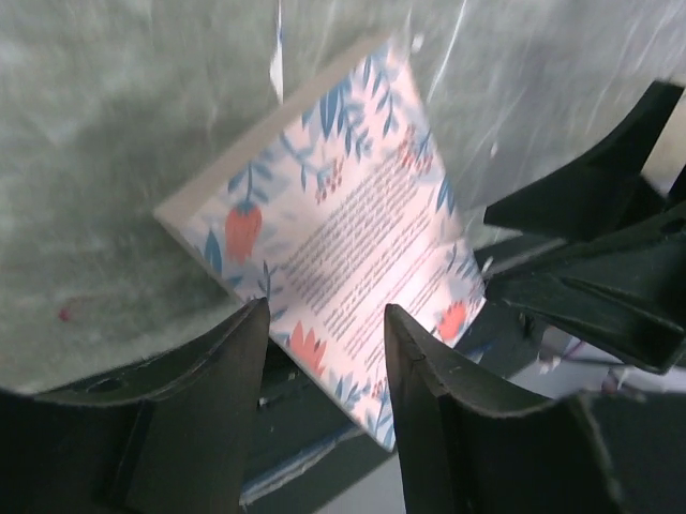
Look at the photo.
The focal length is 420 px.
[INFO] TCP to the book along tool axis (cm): 5.2
